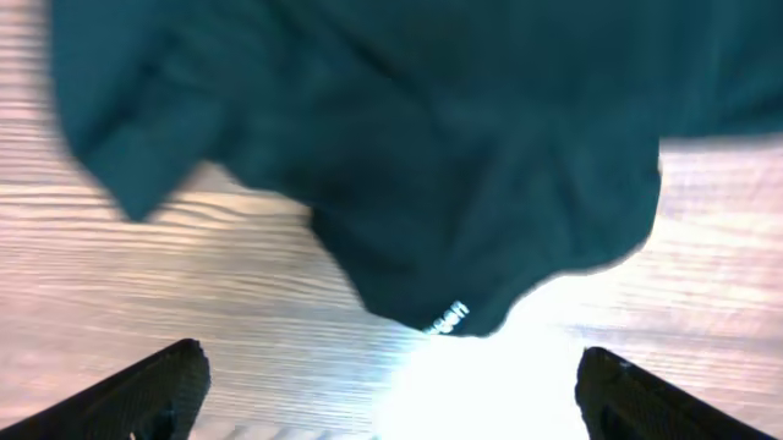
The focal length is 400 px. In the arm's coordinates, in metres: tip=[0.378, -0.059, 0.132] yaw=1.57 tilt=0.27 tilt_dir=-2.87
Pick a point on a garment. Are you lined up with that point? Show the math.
Garment: at (458, 121)
Where the gripper would land: (408, 238)
Offset right in the image ≈ 0.025 m
Offset up in the image ≈ 0.064 m
Image right, in the arm's axes = (cos(yaw), sin(yaw)) = (cos(1.57), sin(1.57)) = (0.001, 1.000)
Image up, in the arm's axes = (-sin(yaw), cos(yaw)) = (-1.000, 0.001)
Move = offset right · image right + offset up · image up = 0.025 · (0.001, 1.000) + 0.064 · (-1.000, 0.001) = (-0.064, 0.025) m
Goal = tip + move = (0.378, -0.059) + (-0.064, 0.025) = (0.314, -0.034) m
Distance to move = √((-0.064)² + 0.025²) = 0.069 m
Lined up (within 0.02 m)? 0.069 ≥ 0.02, so no
